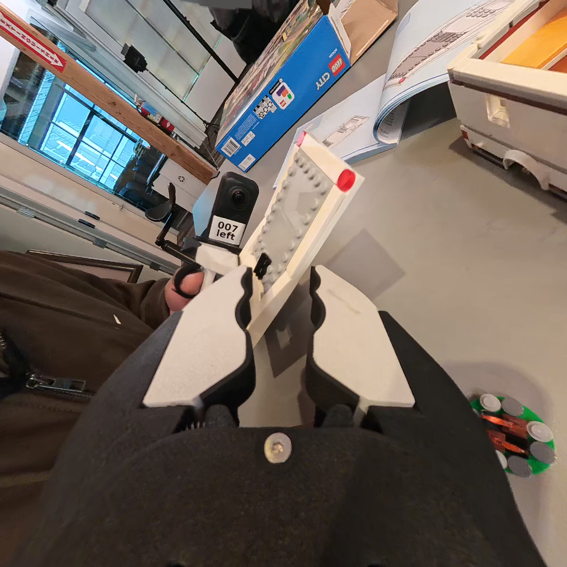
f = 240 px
Q1. Distance of the open instruction booklet located at 399,92 from camera < 100 mm?
A1. no

Q2. What distance is the blue box located at 285,89 from the camera at?
A2. 392 mm

Q3. How far back from the lens is the panel located at 300,208?
A3. 124 mm

Q4. Camera-to-grey table located at 445,260 range?
A4. 168 mm

Q5. Estimate the distance that separates the blue box located at 285,89 and the grey table located at 445,260.
A5. 393 mm

Q6. How much distance separates the camera from the point at 419,152?
A6. 220 mm

Q7. Estimate the real-world distance between the open instruction booklet located at 399,92 and the panel located at 300,208.
A7. 176 mm

